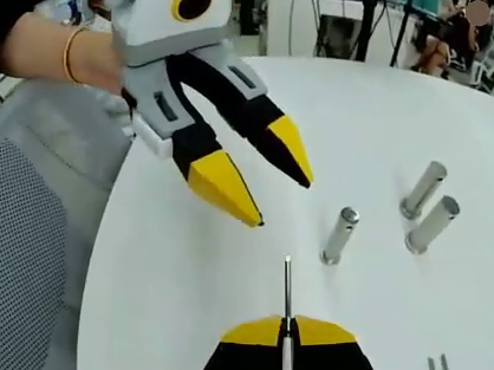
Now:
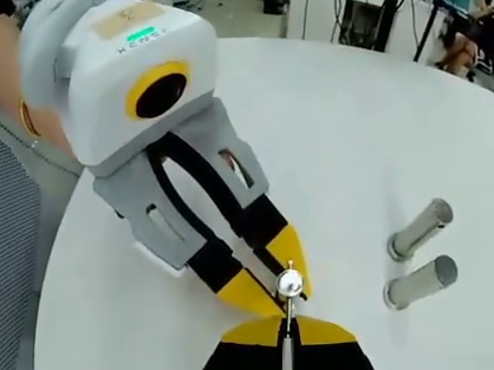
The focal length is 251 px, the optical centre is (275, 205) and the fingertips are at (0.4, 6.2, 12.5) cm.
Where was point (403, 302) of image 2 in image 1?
[421, 245]
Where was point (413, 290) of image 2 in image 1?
[427, 232]
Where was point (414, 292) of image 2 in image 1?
[429, 234]
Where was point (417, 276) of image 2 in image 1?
[428, 220]
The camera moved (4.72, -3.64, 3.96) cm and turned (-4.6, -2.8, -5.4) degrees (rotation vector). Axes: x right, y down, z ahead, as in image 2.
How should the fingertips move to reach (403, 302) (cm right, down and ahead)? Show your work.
Same point in image 1: (421, 245)
Lens distortion: too large to triangulate
Depth ~ 15.4 cm
Right of the camera ~ 9.1 cm
Down from the camera ~ 6.9 cm
Offset = (right, down, depth) - fingertips = (9.1, 6.9, 15.4) - (0.4, 6.2, 12.5) = (8.7, 0.7, 2.9) cm
Would the fingertips close on that exact spot? no
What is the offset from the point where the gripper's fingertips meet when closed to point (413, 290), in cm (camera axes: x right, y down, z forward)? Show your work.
Same point in image 1: (427, 232)
Lens distortion: too large to triangulate
Depth ~ 13.8 cm
Right of the camera ~ 8.8 cm
Down from the camera ~ 5.4 cm
Offset = (right, down, depth) - fingertips = (8.8, 5.4, 13.8) - (0.4, 6.2, 12.5) = (8.4, -0.8, 1.3) cm
Would the fingertips close on that exact spot? no
